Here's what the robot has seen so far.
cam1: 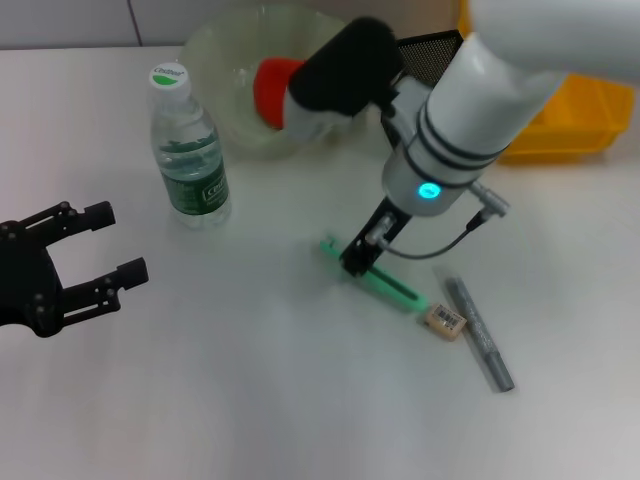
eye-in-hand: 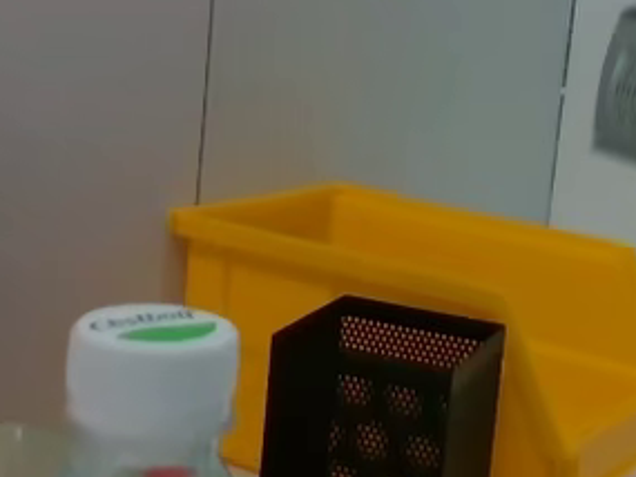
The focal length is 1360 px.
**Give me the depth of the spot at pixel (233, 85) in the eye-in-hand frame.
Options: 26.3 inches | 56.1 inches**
26.3 inches

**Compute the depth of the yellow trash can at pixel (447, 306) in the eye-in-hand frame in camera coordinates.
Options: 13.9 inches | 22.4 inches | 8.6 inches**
22.4 inches

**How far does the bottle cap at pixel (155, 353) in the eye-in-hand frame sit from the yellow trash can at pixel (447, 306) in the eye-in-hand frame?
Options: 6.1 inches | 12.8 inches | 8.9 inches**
12.8 inches

